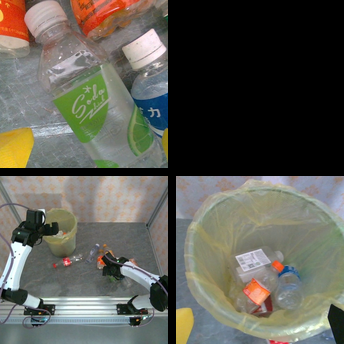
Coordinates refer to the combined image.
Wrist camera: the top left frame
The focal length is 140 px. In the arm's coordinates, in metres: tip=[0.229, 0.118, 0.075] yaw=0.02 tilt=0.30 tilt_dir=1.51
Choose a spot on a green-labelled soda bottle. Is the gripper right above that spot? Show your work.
Green-labelled soda bottle: at (96, 105)
Spot straight below the gripper: (97, 129)
Error right in the picture ≈ -0.001 m
Error up in the picture ≈ 0.018 m
Picture right, in the arm's axes = (cos(yaw), sin(yaw)) = (cos(0.02), sin(0.02)) = (1.000, 0.020)
Picture up, in the arm's axes = (-sin(yaw), cos(yaw)) = (-0.020, 1.000)
Move = error right × picture right + error up × picture up = -0.001 × (1.000, 0.020) + 0.018 × (-0.020, 1.000) = (-0.001, 0.018) m
Goal = tip + move = (0.229, 0.118) + (-0.001, 0.018) = (0.228, 0.136) m
Length of the move = √((-0.001)² + 0.018²) = 0.018 m
Lined up (within 0.02 m)? 0.018 < 0.02, so yes
